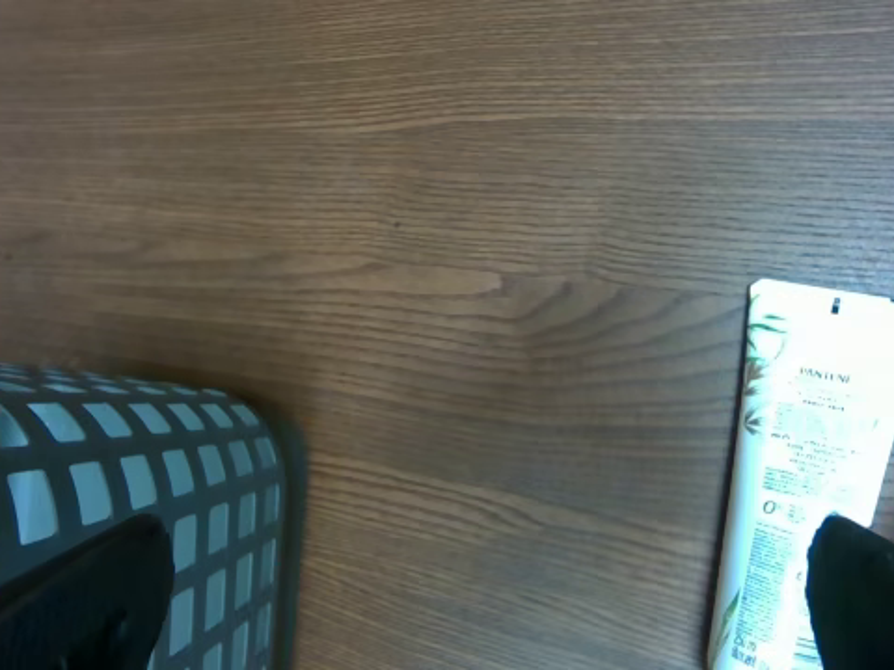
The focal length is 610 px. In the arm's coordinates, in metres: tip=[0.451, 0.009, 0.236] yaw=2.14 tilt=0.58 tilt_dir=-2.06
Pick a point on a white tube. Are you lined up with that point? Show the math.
White tube: pixel (837, 343)
Going straight down, the gripper lands at: (615, 419)
Offset right in the picture ≈ 0.102 m
Offset up in the picture ≈ 0.040 m
Picture right, in the arm's axes = (cos(yaw), sin(yaw)) = (cos(2.14), sin(2.14)) = (-0.539, 0.842)
Picture up, in the arm's axes = (-sin(yaw), cos(yaw)) = (-0.842, -0.539)
Move = offset right × picture right + offset up × picture up = 0.102 × (-0.539, 0.842) + 0.040 × (-0.842, -0.539) = (-0.089, 0.064) m
New position = tip + move = (0.451, 0.009) + (-0.089, 0.064) = (0.362, 0.073) m
Distance to move = √((-0.089)² + 0.064²) = 0.110 m
Lined up (within 0.02 m)? 0.110 ≥ 0.02, so no
